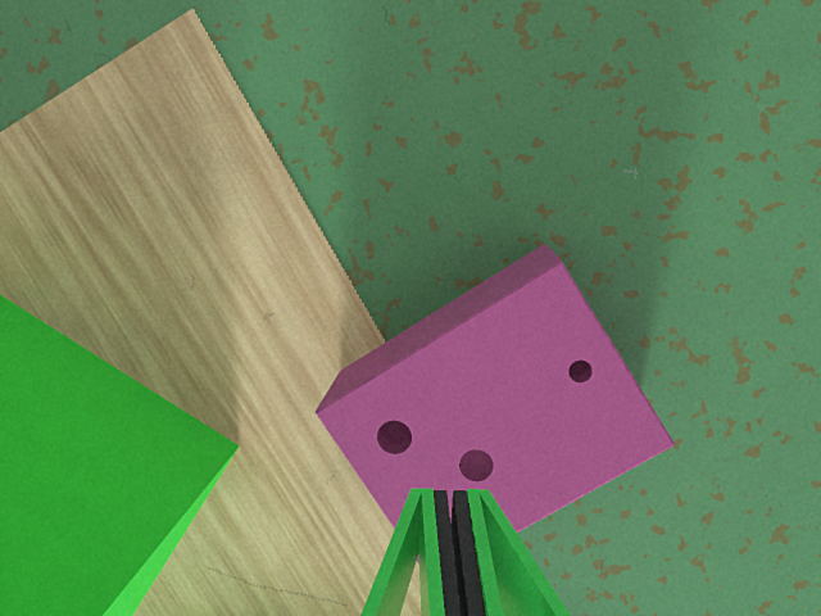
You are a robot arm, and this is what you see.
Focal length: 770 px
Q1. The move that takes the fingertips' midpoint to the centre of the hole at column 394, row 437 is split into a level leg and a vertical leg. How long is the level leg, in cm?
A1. 1.6

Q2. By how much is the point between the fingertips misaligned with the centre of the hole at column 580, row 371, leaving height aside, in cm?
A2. 2.8

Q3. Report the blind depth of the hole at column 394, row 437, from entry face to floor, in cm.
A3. 0.7

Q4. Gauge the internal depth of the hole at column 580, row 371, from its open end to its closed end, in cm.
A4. 0.6

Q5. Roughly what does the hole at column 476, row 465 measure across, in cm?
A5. 0.8

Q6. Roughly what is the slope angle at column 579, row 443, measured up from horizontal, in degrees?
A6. 0

